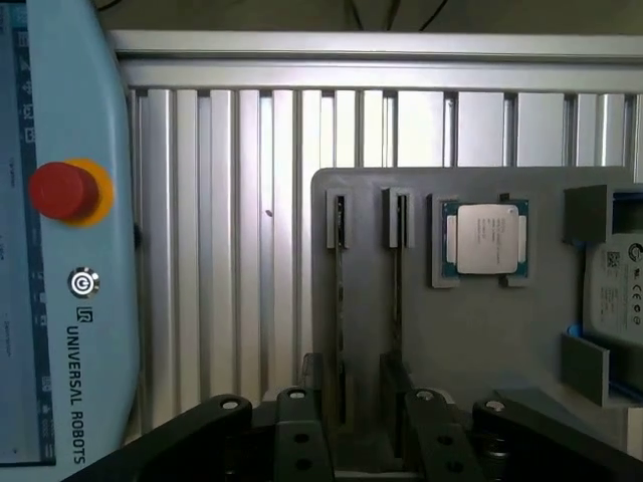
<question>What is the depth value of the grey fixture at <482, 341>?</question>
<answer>25.3 centimetres</answer>
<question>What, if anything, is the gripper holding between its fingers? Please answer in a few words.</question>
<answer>Nothing</answer>
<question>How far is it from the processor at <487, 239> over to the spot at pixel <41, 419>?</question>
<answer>28.1 centimetres</answer>
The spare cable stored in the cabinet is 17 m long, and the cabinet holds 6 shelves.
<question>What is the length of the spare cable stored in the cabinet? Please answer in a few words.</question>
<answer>17 m</answer>
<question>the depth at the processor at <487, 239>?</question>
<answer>23.7 centimetres</answer>
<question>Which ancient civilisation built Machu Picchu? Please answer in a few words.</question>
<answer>The Inca civilisation</answer>
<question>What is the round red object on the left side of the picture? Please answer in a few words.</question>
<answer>An emergency stop button</answer>
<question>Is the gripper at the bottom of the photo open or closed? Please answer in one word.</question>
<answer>Open</answer>
